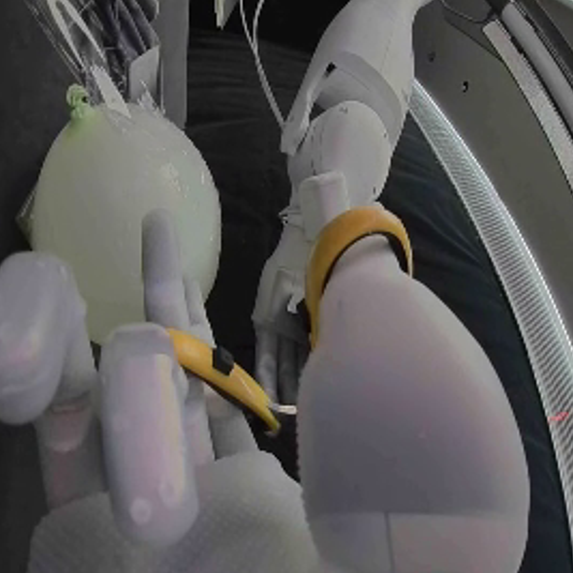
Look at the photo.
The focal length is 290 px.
How much distance separates the camera from the surface at x=234, y=170, in centimeters? Leave out the unit.
117.0
In this picture, how far from the camera is the surface at x=443, y=213, in centimeters? Leave out the unit.
151.6
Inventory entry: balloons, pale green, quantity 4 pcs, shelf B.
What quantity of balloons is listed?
The entry lists 4 pcs of balloons.
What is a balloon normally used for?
Party decoration or play
Depth of the balloon located at x=123, y=200 from the viewer, in centimeters? Leave out the unit.
15.4
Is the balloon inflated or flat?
Inflated
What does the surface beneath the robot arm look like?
Dark, black fabric
